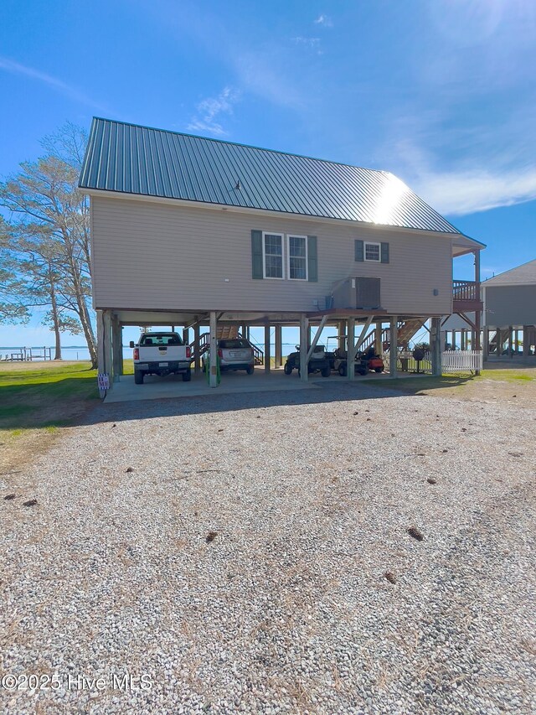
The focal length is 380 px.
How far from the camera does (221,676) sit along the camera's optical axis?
199cm

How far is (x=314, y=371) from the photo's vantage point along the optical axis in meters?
18.5

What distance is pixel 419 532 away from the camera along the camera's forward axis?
3.45 metres

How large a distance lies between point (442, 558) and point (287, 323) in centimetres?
2028

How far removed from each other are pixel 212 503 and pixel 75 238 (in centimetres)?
2543

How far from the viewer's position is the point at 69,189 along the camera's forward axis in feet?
78.4

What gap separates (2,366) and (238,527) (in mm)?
31362

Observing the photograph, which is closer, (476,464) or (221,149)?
(476,464)

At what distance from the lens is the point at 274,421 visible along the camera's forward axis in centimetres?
830

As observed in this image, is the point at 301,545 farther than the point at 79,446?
No

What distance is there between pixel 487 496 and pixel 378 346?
1919cm

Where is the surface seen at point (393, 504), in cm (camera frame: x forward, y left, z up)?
(404, -134, -157)

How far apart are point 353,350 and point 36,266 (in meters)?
21.4

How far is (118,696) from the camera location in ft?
6.16

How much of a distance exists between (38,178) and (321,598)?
2802 centimetres

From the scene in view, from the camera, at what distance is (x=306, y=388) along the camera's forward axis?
13.6m

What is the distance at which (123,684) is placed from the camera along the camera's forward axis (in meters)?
1.95

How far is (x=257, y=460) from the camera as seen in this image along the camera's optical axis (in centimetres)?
558

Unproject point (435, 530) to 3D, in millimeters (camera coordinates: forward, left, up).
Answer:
(3496, -1557, -1599)

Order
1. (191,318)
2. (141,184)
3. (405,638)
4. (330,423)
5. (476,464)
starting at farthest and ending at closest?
(191,318) > (141,184) > (330,423) > (476,464) > (405,638)

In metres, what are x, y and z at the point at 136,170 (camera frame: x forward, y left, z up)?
(12.98, 4.51, 6.43)

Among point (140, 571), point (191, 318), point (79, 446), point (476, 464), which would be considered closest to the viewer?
point (140, 571)

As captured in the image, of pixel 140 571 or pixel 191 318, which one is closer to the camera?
pixel 140 571
